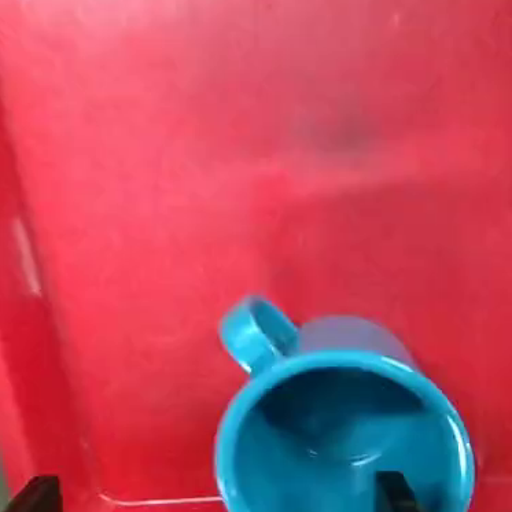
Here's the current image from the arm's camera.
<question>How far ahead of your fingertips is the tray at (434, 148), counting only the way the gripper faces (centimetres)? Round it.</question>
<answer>6cm</answer>
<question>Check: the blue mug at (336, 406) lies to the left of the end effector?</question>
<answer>no</answer>
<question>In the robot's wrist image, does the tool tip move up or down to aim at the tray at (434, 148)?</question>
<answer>up</answer>
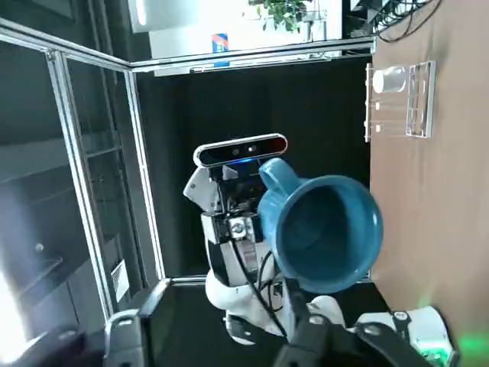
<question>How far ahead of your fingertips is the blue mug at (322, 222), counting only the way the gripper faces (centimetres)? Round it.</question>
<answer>10cm</answer>
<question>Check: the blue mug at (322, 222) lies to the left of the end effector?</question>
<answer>no</answer>
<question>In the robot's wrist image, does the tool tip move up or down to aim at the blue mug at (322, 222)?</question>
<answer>up</answer>
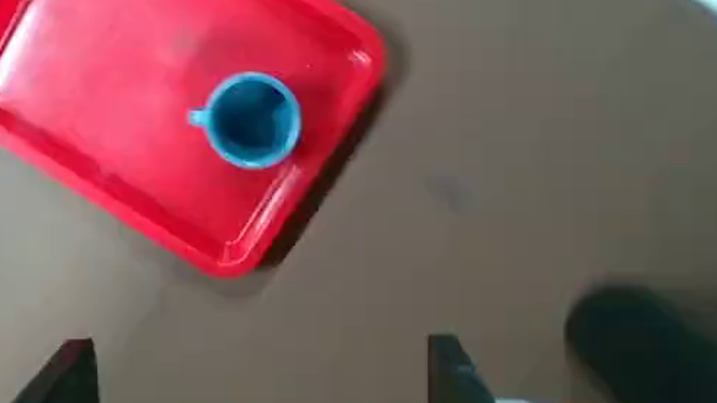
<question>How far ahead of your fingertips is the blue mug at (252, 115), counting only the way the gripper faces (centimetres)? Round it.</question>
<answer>37cm</answer>
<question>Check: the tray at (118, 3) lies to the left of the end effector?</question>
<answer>yes</answer>
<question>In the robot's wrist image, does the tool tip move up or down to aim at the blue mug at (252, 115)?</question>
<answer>up</answer>
